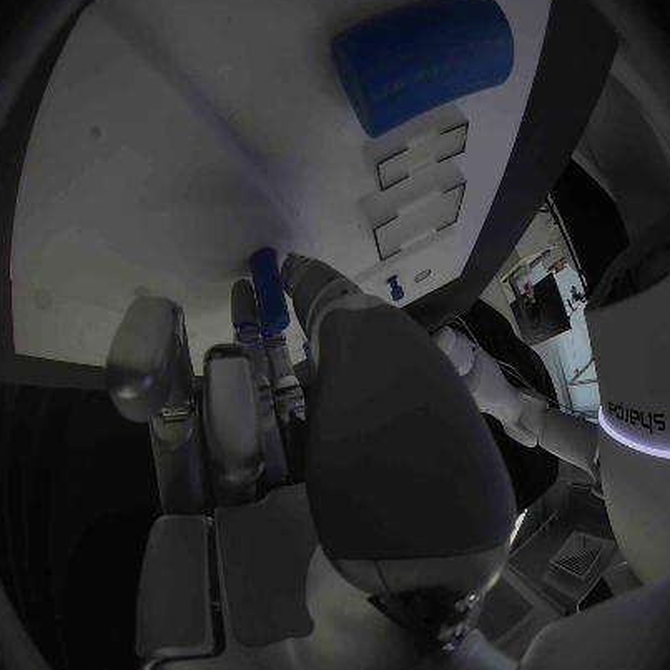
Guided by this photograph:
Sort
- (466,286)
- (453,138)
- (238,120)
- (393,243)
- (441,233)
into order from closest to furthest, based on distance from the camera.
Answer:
(238,120), (453,138), (393,243), (441,233), (466,286)

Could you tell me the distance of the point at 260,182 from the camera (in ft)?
0.290

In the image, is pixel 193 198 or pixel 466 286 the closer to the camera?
pixel 193 198

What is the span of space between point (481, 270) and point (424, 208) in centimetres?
30.6

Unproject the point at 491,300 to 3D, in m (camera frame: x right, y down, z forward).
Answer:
(1.085, -0.204, 1.345)

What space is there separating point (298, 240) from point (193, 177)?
0.068 m

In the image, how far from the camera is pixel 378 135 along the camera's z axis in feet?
0.213

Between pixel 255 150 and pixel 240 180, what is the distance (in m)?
0.014

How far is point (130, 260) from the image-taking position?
7.6 cm

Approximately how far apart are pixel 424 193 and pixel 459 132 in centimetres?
3.8

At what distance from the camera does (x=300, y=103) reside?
0.073m

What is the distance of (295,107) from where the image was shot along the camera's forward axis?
7.3cm

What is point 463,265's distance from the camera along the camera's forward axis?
298mm

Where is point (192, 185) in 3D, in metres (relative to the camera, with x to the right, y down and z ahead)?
(-0.055, -0.047, 0.070)

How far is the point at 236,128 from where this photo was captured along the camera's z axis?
0.070m

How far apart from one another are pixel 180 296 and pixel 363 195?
0.122 meters

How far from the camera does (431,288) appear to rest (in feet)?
1.055

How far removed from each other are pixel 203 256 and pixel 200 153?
1.88 inches

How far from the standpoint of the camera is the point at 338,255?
0.176 m

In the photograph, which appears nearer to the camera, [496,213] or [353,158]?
[353,158]

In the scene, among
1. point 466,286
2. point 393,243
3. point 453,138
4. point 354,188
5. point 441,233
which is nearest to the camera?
point 453,138

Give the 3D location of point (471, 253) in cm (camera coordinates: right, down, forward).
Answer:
(18.7, -9.1, 27.0)

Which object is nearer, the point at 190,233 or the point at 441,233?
the point at 190,233
